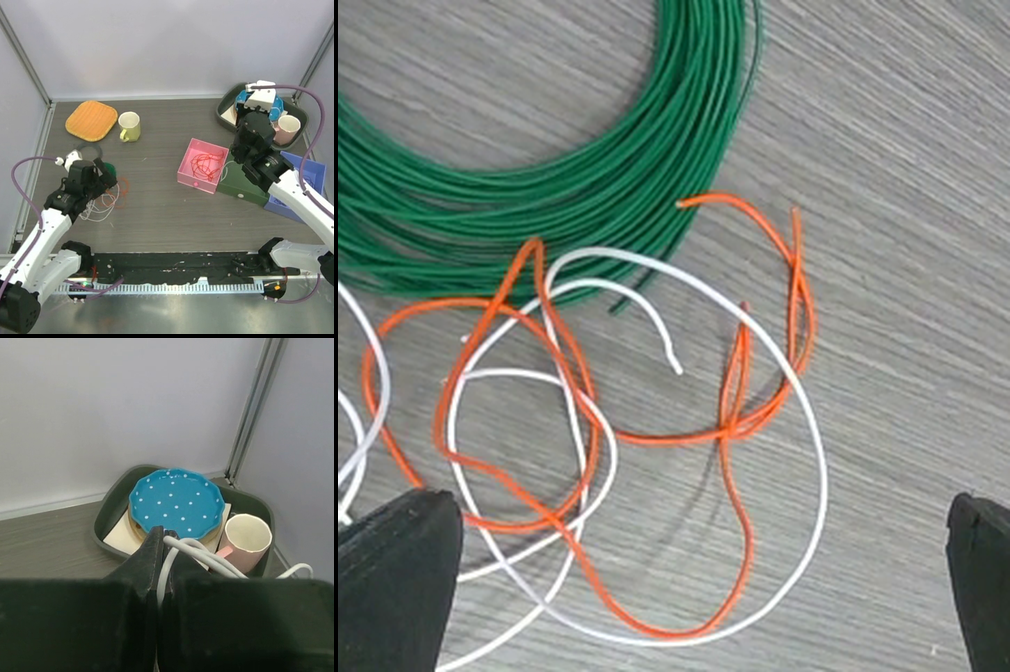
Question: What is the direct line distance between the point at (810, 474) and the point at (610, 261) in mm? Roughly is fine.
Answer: roughly 98 mm

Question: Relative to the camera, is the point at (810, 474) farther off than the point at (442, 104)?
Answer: yes

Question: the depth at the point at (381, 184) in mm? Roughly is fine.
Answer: Around 220 mm.

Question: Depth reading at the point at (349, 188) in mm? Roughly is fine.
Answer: I'd estimate 216 mm.

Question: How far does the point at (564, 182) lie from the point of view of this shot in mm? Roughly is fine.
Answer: About 237 mm.

